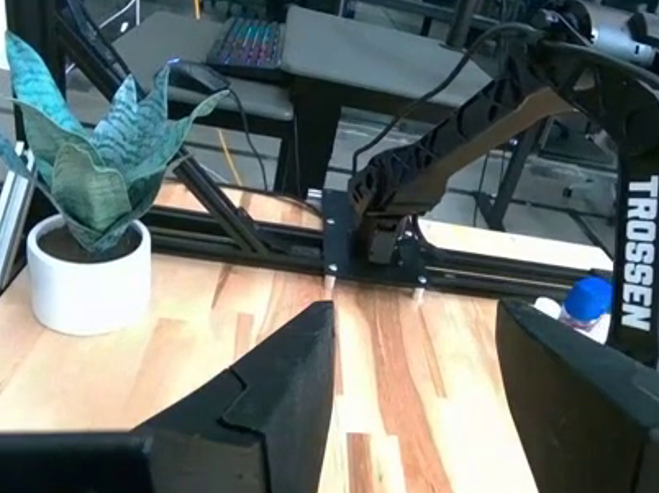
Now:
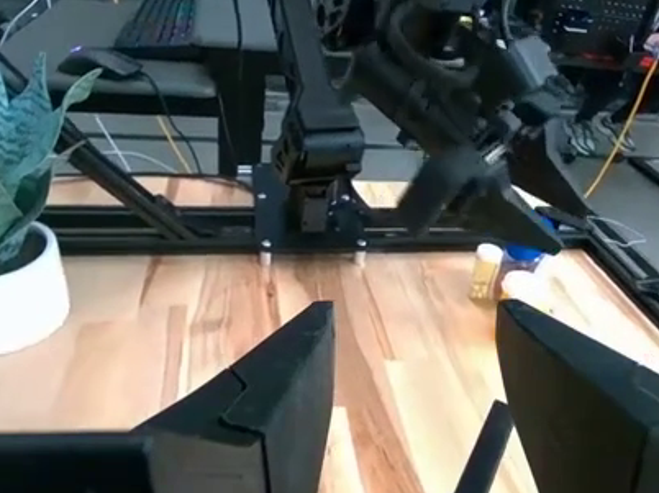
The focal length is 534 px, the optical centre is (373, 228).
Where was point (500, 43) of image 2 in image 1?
moved
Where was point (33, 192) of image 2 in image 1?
[141, 191]
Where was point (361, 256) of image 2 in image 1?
[419, 292]
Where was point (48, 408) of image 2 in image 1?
[125, 393]
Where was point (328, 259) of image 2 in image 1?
[388, 291]
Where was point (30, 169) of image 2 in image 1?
[149, 171]
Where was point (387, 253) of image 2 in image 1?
[444, 293]
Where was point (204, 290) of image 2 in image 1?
[270, 303]
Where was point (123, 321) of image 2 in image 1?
[196, 322]
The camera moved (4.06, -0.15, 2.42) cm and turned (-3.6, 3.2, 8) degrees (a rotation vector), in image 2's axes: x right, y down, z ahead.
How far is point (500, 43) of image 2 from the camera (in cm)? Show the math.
In image 1: it moved, so can't triangulate
Depth by eye ≈ 36.6 cm
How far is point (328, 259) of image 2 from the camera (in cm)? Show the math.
In image 1: (388, 291)
Lens distortion: small
Corrected for the turn = (388, 291) rotated by (3.6, -3.2, -8) degrees = (364, 257)
Parallax in x = 364 - 328 = 36 px
Pixels from centre = 364 - 373 = -9 px
Depth = (focal length × move right - pixels from centre × move ahead) / parallax = (534 × 4.06 - (-9) × 2.42) / 36 = (2168.04 - (-21.78)) / 36 = 2189.82 / 36 = 60.8 cm
